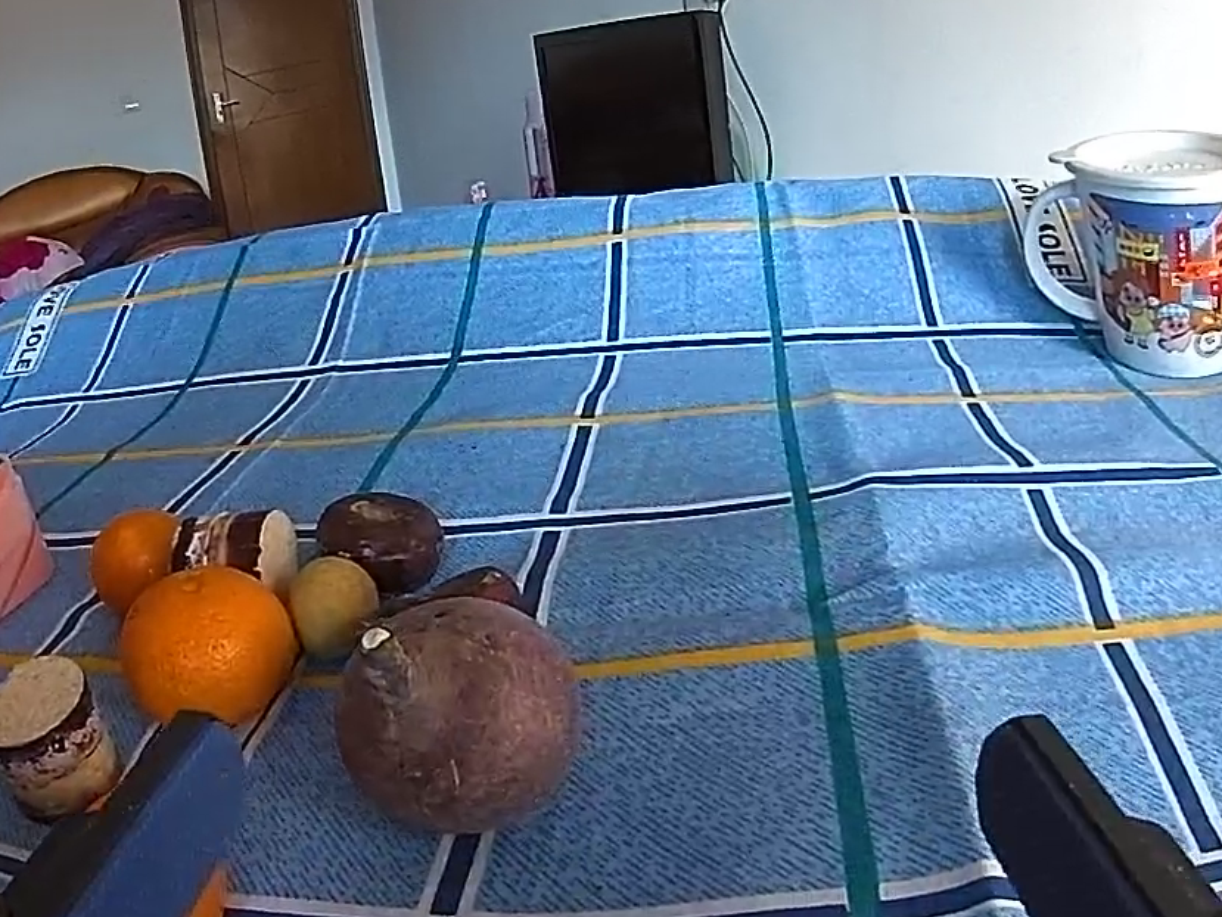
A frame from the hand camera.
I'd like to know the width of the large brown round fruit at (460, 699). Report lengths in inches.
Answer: That'd be about 1.8 in.
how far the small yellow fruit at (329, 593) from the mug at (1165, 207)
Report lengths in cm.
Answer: Best guess: 33.9 cm.
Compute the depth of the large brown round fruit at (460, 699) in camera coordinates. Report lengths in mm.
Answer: It's about 159 mm away.
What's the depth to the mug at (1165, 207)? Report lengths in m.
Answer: Looks like 0.308 m.
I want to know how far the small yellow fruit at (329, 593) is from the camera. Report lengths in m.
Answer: I'd estimate 0.230 m.
